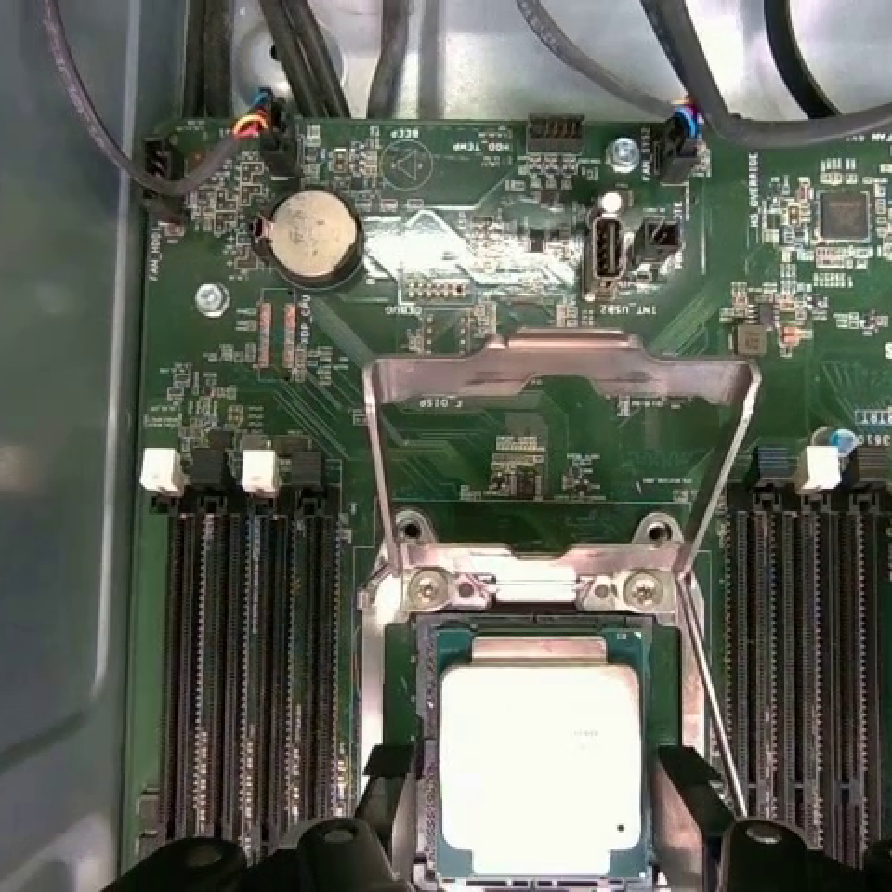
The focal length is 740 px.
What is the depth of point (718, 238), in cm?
17.0
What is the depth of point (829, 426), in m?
0.167
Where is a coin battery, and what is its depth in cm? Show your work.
Location: (311, 235)
Opposite edges: (275, 198), (352, 276)
Size in pixels = √((352 - 275)² + (276 - 198)²) = 110 px
Actual size ≈ 2.4 cm
Distance = focal length · actual size / size in pixels = 740 · 2.4 / 110 = 16.1 cm
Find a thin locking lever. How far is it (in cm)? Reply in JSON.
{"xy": [718, 714], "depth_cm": 15.2}
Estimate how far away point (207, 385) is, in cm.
16.7
